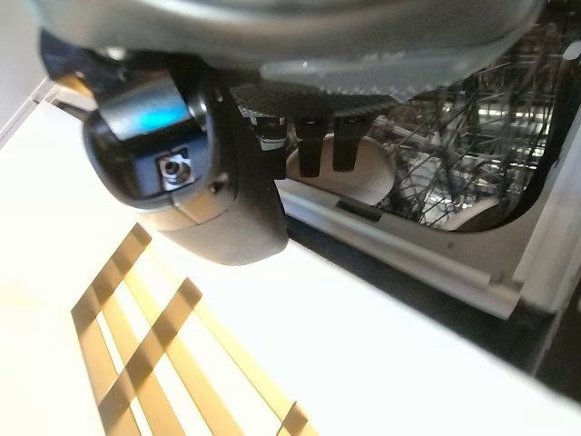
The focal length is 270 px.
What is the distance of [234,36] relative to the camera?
48mm

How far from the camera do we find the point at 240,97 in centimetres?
6.8

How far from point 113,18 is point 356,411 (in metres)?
0.093

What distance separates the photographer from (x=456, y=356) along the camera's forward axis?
7.7 cm

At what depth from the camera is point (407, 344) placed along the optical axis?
0.086 meters

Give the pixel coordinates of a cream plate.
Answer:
[368, 183]

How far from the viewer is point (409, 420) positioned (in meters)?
0.080

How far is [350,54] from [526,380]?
0.085 meters

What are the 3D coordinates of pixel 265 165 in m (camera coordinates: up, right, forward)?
(0.018, -0.007, 0.080)

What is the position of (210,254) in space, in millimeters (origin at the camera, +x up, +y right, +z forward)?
(-8, -23, 78)

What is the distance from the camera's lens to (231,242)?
74 mm

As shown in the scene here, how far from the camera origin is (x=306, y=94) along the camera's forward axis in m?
0.066

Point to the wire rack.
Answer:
[453,117]

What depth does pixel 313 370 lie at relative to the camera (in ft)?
0.238

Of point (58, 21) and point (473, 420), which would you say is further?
point (473, 420)

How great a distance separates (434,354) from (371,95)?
0.074 m

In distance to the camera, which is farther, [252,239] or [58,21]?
[252,239]

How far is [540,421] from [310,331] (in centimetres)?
5.6
